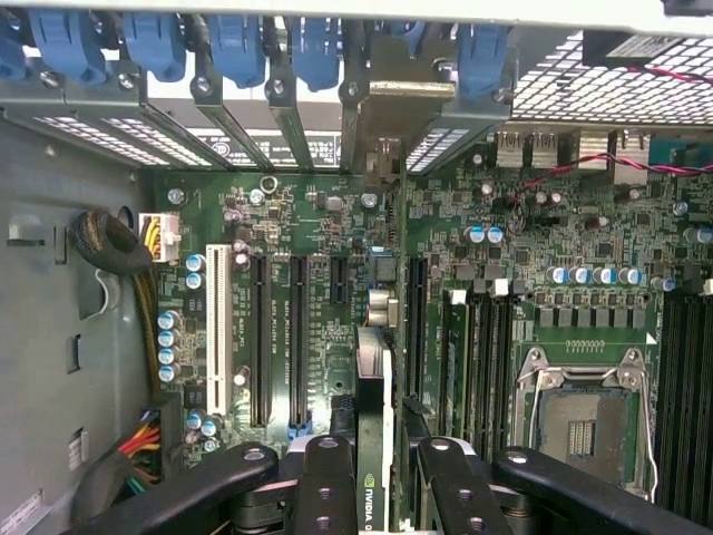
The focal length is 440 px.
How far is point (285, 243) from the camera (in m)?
0.230
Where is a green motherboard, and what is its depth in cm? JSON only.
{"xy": [280, 223], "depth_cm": 22.9}
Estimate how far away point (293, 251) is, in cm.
23.1
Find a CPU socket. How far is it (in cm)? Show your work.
Pixel: (585, 424)
Edges: (515, 422), (651, 423)
Size in pixels = sqrt((651 - 515)**2 + (423 - 422)**2) = 136 px
Physical size ~ 7.7 cm
Depth = focal length * physical size / size in pixels = 440 * 7.7 / 136 = 24.9 cm
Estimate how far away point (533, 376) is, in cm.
23.8
